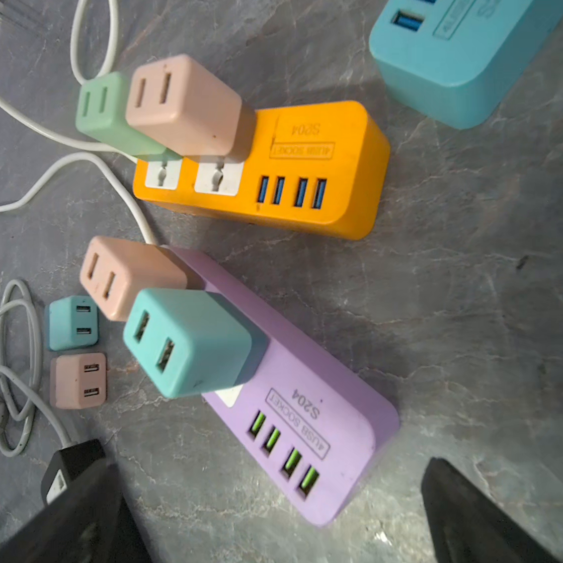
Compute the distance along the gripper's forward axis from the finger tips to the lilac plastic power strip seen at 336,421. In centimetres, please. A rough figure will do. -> 3
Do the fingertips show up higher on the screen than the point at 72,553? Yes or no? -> Yes.
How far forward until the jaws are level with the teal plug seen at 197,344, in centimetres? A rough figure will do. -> 4
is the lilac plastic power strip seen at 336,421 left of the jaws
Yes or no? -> No.
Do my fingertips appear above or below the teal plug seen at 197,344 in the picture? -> Below.
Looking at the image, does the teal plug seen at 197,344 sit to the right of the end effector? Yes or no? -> No.
